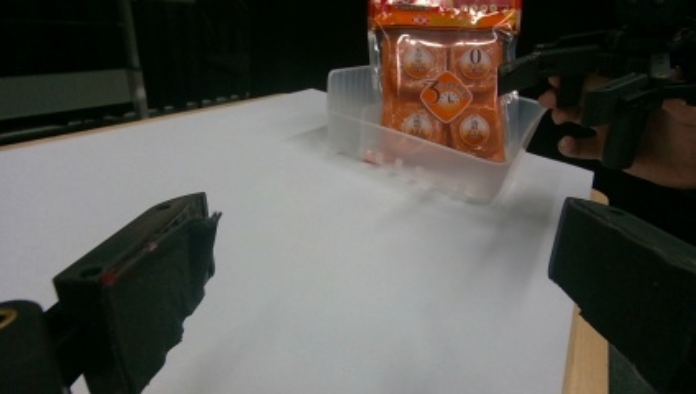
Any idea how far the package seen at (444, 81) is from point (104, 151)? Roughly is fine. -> 384 millimeters.
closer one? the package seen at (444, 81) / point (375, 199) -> Point (375, 199).
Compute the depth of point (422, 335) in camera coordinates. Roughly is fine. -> 218 millimeters.
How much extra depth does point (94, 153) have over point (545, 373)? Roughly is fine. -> 166 millimeters.
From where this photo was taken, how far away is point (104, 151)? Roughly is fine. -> 375 millimeters.
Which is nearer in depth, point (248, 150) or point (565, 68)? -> Point (565, 68).
